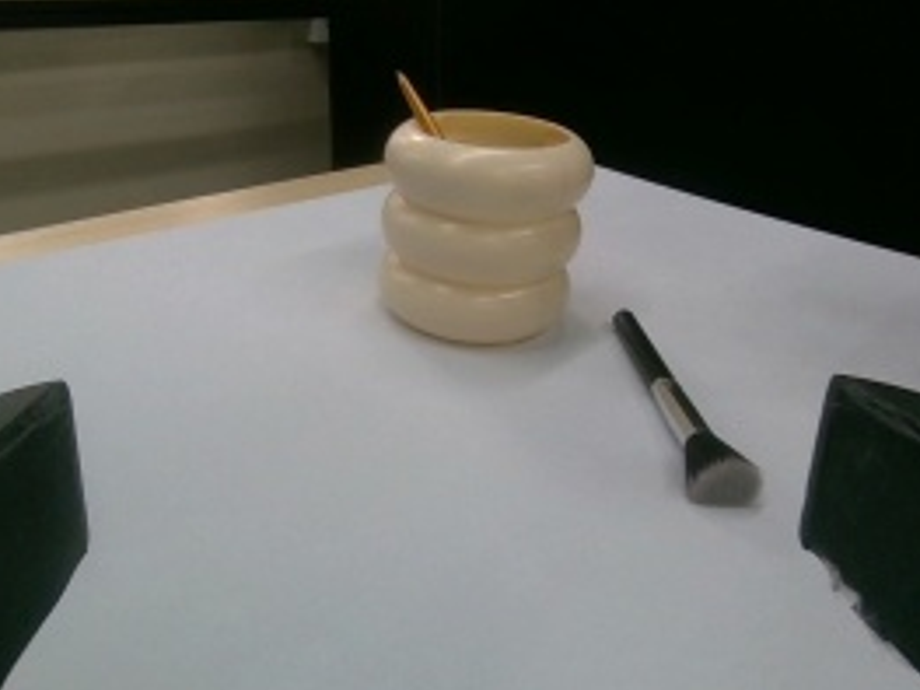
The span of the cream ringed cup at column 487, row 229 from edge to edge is 3.8 inches.
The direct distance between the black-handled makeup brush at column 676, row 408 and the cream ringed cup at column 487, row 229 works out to 4.5 inches.
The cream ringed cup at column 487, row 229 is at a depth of 13.8 inches.
